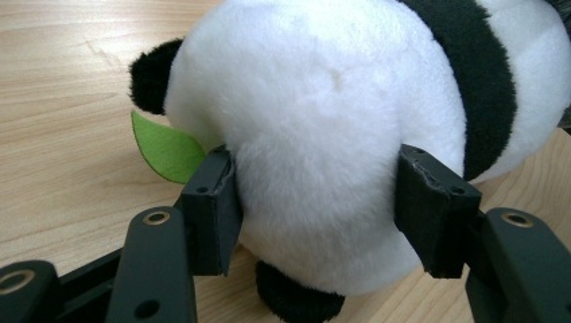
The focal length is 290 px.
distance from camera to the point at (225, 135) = 0.10 metres
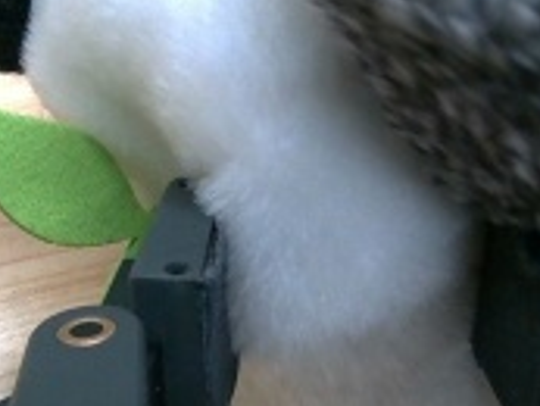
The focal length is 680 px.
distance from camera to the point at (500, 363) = 0.09 metres
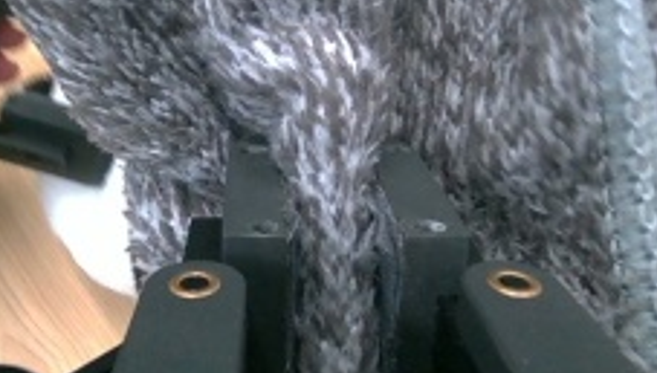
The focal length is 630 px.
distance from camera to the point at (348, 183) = 0.09 metres
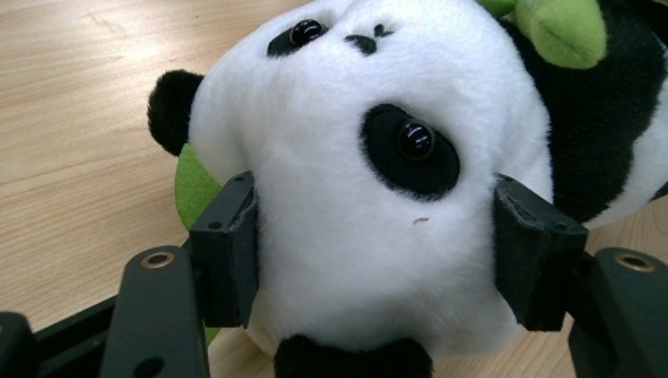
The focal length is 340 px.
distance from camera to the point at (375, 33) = 0.10 metres
